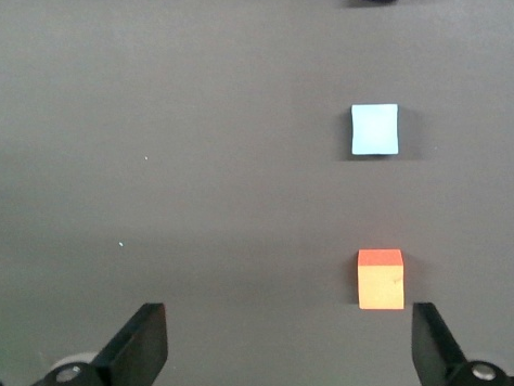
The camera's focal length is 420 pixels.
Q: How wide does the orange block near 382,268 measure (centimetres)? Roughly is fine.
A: 6 cm
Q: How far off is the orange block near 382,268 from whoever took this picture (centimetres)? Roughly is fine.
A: 56 cm
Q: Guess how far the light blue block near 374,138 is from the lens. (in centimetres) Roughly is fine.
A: 54 cm
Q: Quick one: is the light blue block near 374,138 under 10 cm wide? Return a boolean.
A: True
